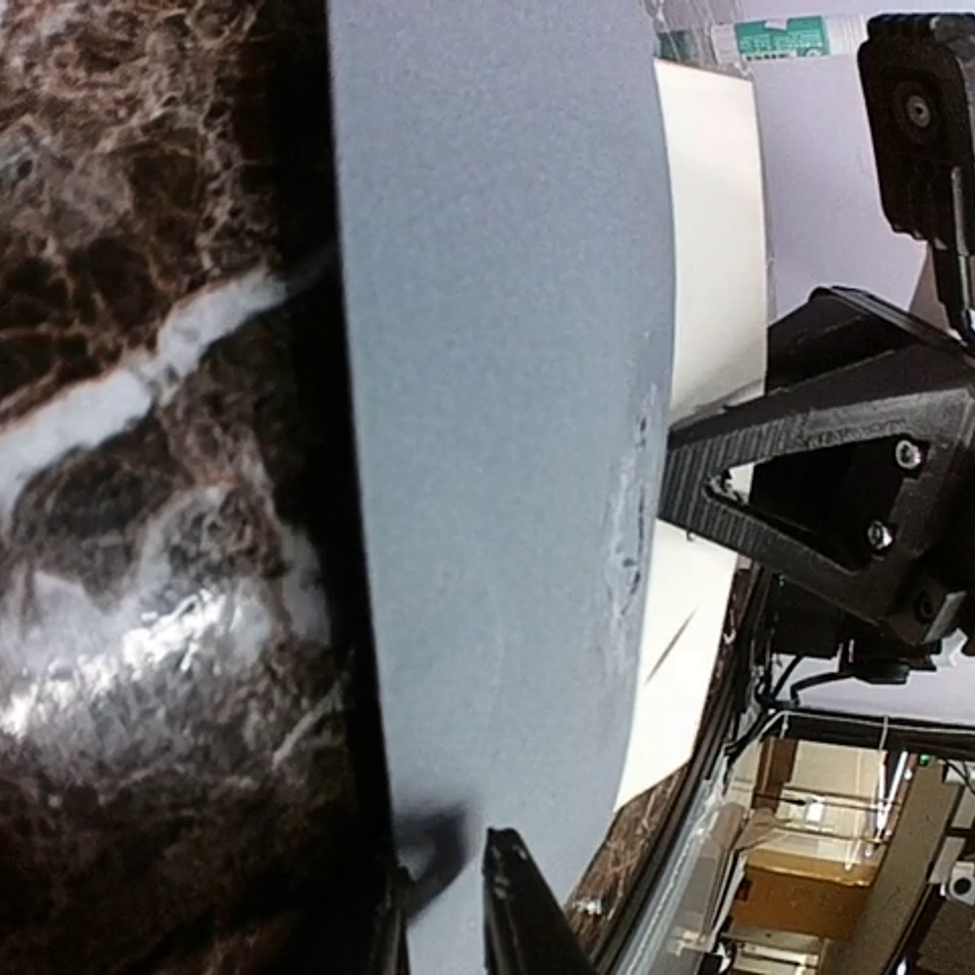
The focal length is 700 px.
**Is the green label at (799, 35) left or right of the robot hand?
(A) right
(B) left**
A

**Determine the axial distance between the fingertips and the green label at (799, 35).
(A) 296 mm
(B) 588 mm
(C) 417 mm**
A

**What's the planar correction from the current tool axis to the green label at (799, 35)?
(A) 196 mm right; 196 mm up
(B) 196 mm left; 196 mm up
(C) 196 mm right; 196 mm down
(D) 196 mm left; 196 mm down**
A

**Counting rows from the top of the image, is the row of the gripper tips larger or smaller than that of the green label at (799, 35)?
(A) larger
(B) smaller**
A

